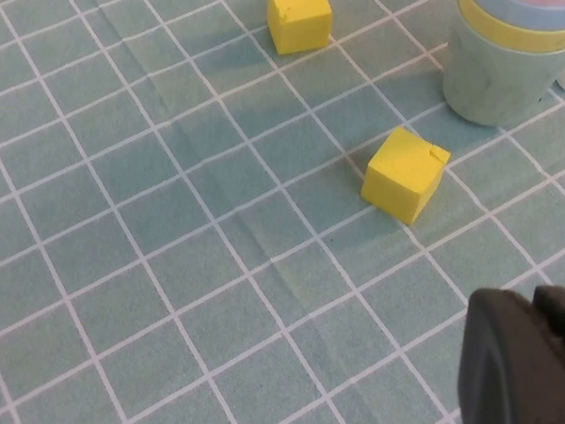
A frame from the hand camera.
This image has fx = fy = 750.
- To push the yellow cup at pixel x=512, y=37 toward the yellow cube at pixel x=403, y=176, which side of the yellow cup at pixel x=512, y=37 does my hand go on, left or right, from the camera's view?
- right
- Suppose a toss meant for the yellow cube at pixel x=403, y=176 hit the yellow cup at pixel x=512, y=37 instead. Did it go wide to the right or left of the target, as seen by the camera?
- right
